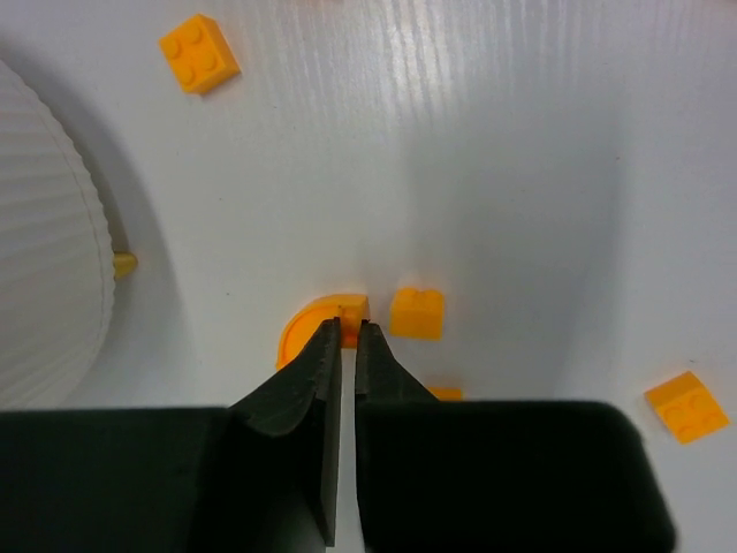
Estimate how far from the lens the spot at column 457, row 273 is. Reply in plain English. That's 14 cm.
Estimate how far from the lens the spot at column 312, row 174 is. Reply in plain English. That's 14 cm.
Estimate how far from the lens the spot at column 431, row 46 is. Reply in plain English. That's 12 cm.
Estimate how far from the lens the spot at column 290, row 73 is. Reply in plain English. That's 13 cm.
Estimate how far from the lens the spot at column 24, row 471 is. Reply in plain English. That's 3 cm.
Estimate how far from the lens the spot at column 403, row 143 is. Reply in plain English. That's 13 cm.
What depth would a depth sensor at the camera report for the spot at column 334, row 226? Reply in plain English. Its depth is about 15 cm.
